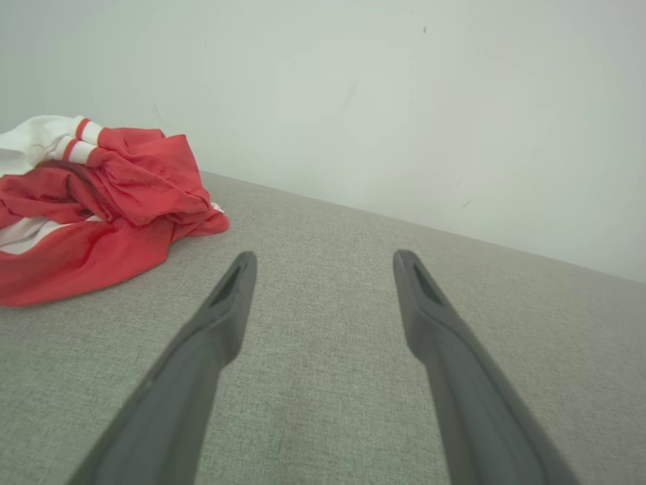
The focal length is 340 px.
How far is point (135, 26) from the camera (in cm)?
52.5
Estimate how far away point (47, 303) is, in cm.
23.2
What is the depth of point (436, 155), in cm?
59.8
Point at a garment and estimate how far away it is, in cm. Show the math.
Pixel: (66, 216)
Edge pixels: (11, 130), (84, 292)
Size in pixels = √((84 − 11)² + (292 − 130)²) = 178 px
Real size ≈ 11.6 cm
Distance = focal length × real size / size in pixels = 340 × 11.6 / 178 = 22.2 cm
